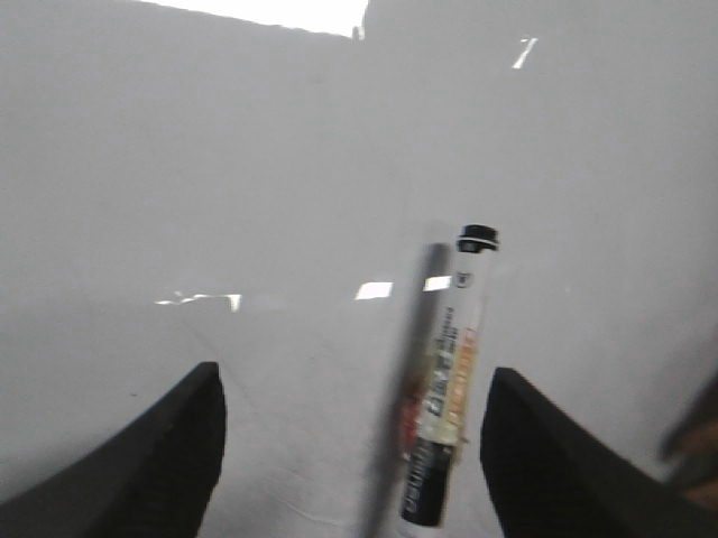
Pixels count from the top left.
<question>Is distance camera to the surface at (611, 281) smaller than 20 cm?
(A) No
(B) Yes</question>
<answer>A</answer>
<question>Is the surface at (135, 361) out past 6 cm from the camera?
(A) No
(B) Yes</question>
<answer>B</answer>
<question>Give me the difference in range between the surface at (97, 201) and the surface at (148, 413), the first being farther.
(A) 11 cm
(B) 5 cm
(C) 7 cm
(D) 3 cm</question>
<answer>B</answer>
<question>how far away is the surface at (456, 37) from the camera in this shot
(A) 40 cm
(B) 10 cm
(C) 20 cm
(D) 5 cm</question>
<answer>C</answer>
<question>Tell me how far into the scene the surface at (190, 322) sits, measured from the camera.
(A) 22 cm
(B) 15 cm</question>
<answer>B</answer>
